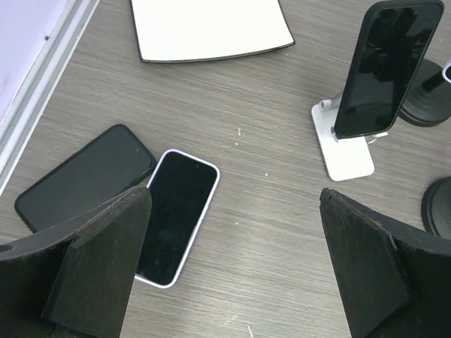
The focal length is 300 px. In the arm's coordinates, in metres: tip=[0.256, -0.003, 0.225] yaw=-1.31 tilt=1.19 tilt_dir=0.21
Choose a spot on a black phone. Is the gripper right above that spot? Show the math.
Black phone: at (398, 28)
Spot straight below the gripper: (213, 228)
Error right in the picture ~ 0.154 m
Error up in the picture ~ 0.163 m
Picture right, in the arm's axes = (cos(yaw), sin(yaw)) = (cos(-1.31), sin(-1.31)) = (0.258, -0.966)
Picture up, in the arm's axes = (-sin(yaw), cos(yaw)) = (0.966, 0.258)
Move = error right * picture right + error up * picture up = 0.154 * (0.258, -0.966) + 0.163 * (0.966, 0.258) = (0.197, -0.107) m
Target = tip + move = (0.256, -0.003) + (0.197, -0.107) = (0.453, -0.110) m
Length of the move = sqrt(0.197**2 + (-0.107)**2) = 0.224 m
Lined up (within 0.02 m)? 0.224 >= 0.02, so no
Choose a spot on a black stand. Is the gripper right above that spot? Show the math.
Black stand: at (430, 103)
Spot straight below the gripper: (213, 228)
Error right in the picture ~ 0.309 m
Error up in the picture ~ 0.175 m
Picture right, in the arm's axes = (cos(yaw), sin(yaw)) = (cos(-1.31), sin(-1.31)) = (0.258, -0.966)
Picture up, in the arm's axes = (-sin(yaw), cos(yaw)) = (0.966, 0.258)
Move = error right * picture right + error up * picture up = 0.309 * (0.258, -0.966) + 0.175 * (0.966, 0.258) = (0.249, -0.253) m
Target = tip + move = (0.256, -0.003) + (0.249, -0.253) = (0.505, -0.256) m
Length of the move = sqrt(0.249**2 + (-0.253)**2) = 0.355 m
Lined up (within 0.02 m)? 0.355 >= 0.02, so no
